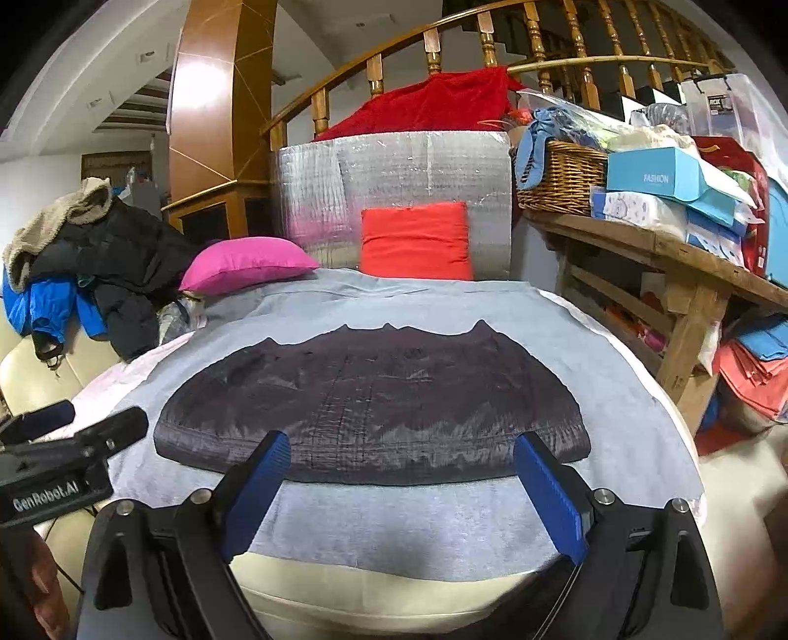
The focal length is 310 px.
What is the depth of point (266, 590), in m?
0.19
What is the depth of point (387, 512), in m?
0.26
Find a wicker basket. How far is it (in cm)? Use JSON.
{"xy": [573, 167], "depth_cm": 61.9}
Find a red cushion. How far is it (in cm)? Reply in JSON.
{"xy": [422, 240], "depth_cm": 100.0}
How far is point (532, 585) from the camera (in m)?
0.18
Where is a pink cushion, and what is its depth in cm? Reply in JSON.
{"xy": [231, 265], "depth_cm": 68.4}
